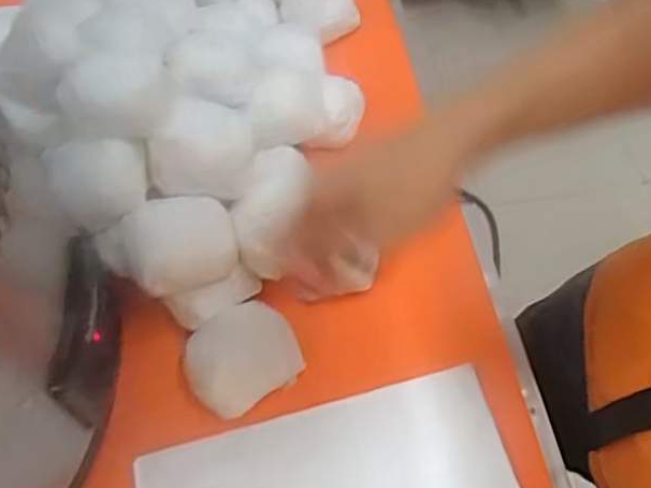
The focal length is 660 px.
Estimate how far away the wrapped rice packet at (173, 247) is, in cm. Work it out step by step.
Endpoints: (124, 247), (238, 247)
Physical size ≈ 9.0 cm
Apparent size = 238 − 124 = 114 px
Distance from the camera = focal length × physical size / apparent size = 660 × 9.0 / 114 = 52.1 cm
